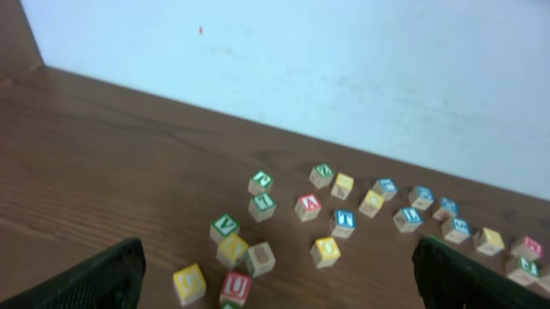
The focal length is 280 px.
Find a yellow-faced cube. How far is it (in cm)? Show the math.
Pixel: (232, 248)
Edge pixels: (220, 262), (242, 240)
Apparent size = √((242 − 220)² + (262 − 240)²) = 31 px
Actual size ≈ 4.1 cm
Depth = focal length × actual size / apparent size = 280 × 4.1 / 31 = 37.0 cm
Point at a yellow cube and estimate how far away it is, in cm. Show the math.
Pixel: (373, 201)
Edge pixels: (365, 213), (378, 194)
Apparent size = √((378 − 365)² + (213 − 194)²) = 23 px
Actual size ≈ 4.1 cm
Depth = focal length × actual size / apparent size = 280 × 4.1 / 23 = 49.9 cm
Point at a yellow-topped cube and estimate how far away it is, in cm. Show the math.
Pixel: (487, 239)
Edge pixels: (476, 248), (499, 234)
Apparent size = √((499 − 476)² + (248 − 234)²) = 27 px
Actual size ≈ 4.6 cm
Depth = focal length × actual size / apparent size = 280 × 4.6 / 27 = 47.7 cm
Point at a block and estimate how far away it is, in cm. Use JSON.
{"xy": [190, 284], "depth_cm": 32.7}
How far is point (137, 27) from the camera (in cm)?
52.7
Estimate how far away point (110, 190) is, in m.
0.425
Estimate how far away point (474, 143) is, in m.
0.585
